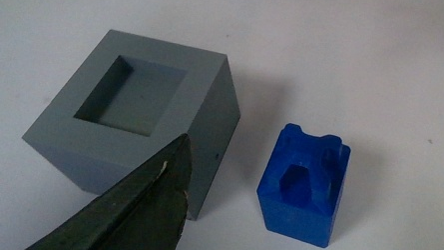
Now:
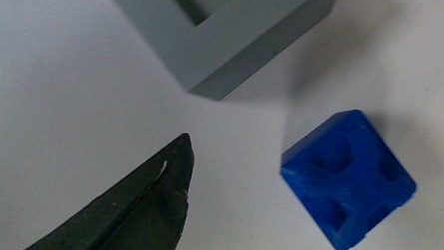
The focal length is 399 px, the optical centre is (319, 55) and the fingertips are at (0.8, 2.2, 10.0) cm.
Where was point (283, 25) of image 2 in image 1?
[208, 114]
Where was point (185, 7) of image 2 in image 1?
[135, 132]
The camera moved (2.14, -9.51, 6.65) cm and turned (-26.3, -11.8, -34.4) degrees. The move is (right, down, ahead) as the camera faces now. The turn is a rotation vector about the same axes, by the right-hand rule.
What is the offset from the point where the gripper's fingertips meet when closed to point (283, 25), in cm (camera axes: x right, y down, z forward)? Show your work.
Match in image 1: (208, 114)
Lens distortion: small
With the camera's turn undone = (208, 114) rotated by (26.3, 11.8, 34.4) degrees = (326, -115)
Disparity in y = -115 - 25 = -140 px
Pixels from centre = -115 - 55 = -170 px
Depth = (focal length * move down - pixels from centre * move ahead) / disparity = (399 * (-9.51) - (-170) * 6.65) / (-140) = (-3794.49 - (-1130.5)) / (-140) = -2663.99 / (-140) = 19.0 cm
Right of the camera = (x - centre x) * depth / focal length = (283 - 319) * 19.0 / 399 = -1.7 cm
Down from the camera = (y - centre y) * depth / focal length = (25 - 55) * 19.0 / 399 = -1.4 cm
From the fingertips = (right, down, depth) - fingertips = (-1.7, -1.4, 19.0) - (0.8, 2.2, 10.0) = (-2.5, -3.6, 9.0) cm
Is that point where the fingertips would close? no
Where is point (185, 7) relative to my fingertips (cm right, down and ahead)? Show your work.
Match in image 1: (135, 132)
Lens distortion: small
With the camera's turn undone = (135, 132) rotated by (26.3, 11.8, 34.4) degrees = (258, -139)
Disparity in y = -139 - 7 = -146 px
Pixels from centre = -139 - 55 = -194 px
Depth = (focal length * move down - pixels from centre * move ahead) / disparity = (399 * (-9.51) - (-194) * 6.65) / (-146) = (-3794.49 - (-1290.1)) / (-146) = -2504.39 / (-146) = 17.2 cm
Right of the camera = (x - centre x) * depth / focal length = (185 - 319) * 17.2 / 399 = -5.8 cm
Down from the camera = (y - centre y) * depth / focal length = (7 - 55) * 17.2 / 399 = -2.1 cm
From the fingertips = (right, down, depth) - fingertips = (-5.8, -2.1, 17.2) - (0.8, 2.2, 10.0) = (-6.6, -4.3, 7.2) cm
Is that point where the fingertips would close? no
